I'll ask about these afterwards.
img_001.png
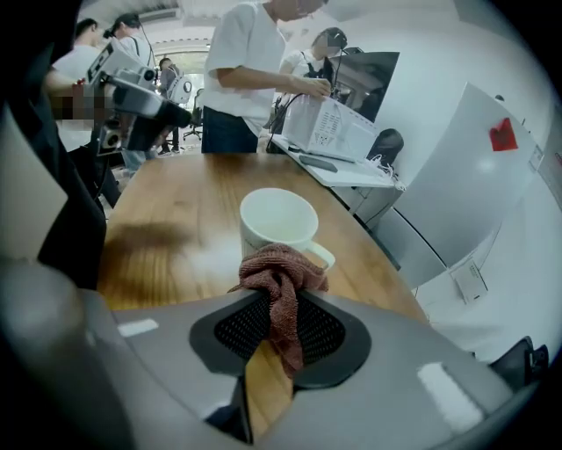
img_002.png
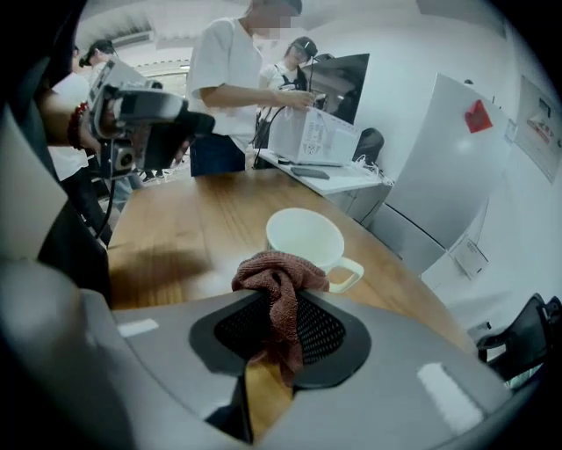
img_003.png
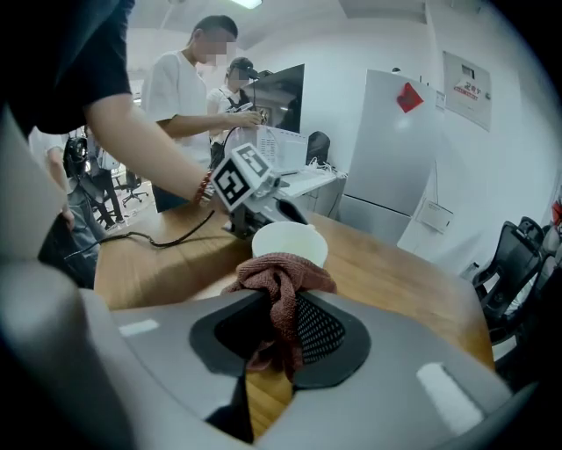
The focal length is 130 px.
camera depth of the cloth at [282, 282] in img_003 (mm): 101
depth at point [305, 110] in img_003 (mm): 1218
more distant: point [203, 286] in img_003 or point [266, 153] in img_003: point [266, 153] in img_003
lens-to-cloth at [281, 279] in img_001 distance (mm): 100
